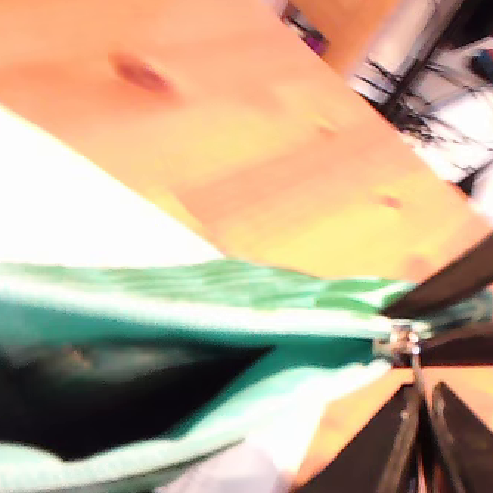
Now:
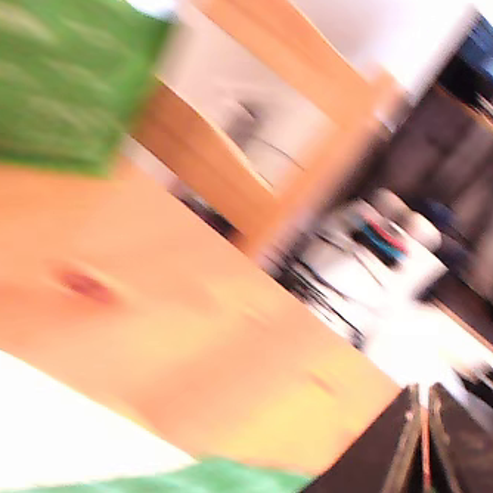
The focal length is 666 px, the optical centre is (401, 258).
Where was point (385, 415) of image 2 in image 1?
on the gripper
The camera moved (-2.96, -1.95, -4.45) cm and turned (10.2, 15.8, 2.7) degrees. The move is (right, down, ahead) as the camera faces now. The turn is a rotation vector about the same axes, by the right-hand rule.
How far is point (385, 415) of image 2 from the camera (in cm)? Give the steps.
Same point in image 1: it moves with the camera, so can't triangulate
Depth: about 11.5 cm
